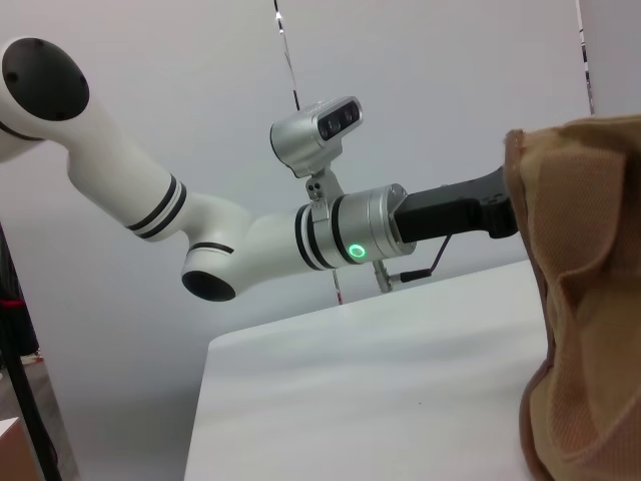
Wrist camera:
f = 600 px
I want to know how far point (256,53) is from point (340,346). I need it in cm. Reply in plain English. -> The segment joining point (256,53) and point (340,346) has a length of 40.0 cm.
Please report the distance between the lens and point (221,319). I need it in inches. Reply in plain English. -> The range from the camera to point (221,319) is 34.3 in.
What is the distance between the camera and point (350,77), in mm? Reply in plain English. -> Along the camera's viewing axis, point (350,77) is 823 mm out.
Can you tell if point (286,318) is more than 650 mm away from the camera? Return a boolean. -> true
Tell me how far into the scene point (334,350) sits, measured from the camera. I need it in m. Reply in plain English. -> Relative to the camera, point (334,350) sits at a depth of 0.698 m.
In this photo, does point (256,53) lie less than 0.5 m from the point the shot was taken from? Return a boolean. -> false
